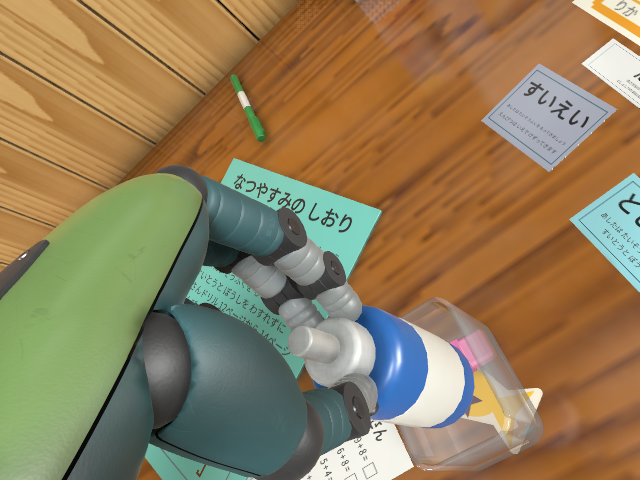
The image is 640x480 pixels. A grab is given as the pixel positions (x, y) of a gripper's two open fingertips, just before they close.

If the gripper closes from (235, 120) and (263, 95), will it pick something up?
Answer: Yes

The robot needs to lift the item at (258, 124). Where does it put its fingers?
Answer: [[239, 116], [258, 98]]

